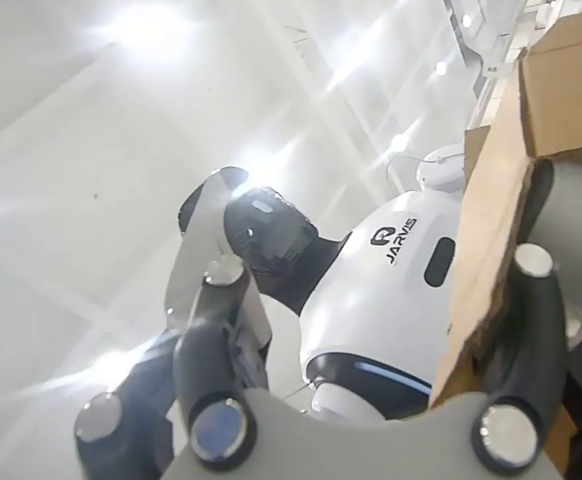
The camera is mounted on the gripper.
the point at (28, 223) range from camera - 358 cm.
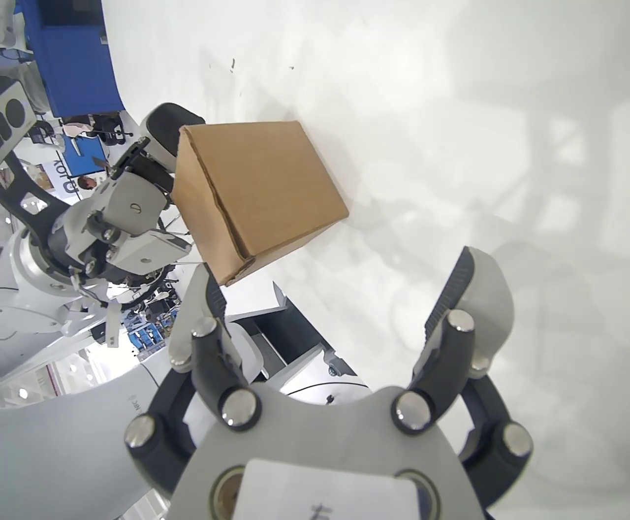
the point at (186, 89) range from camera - 26 cm.
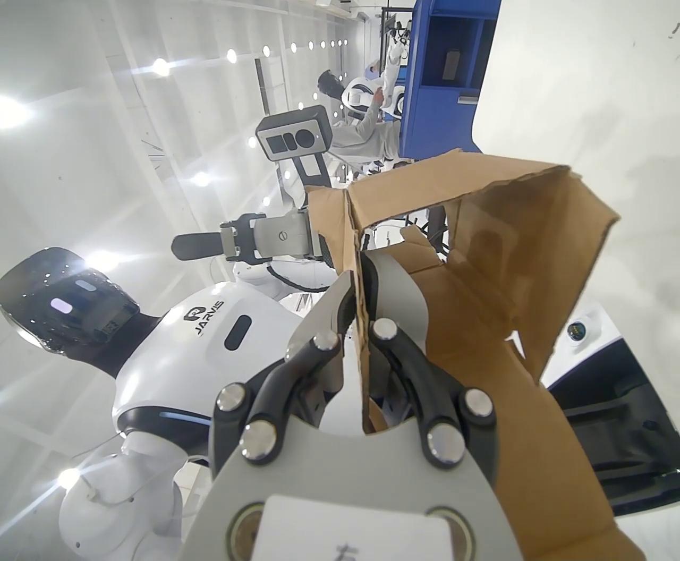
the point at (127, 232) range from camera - 332 cm.
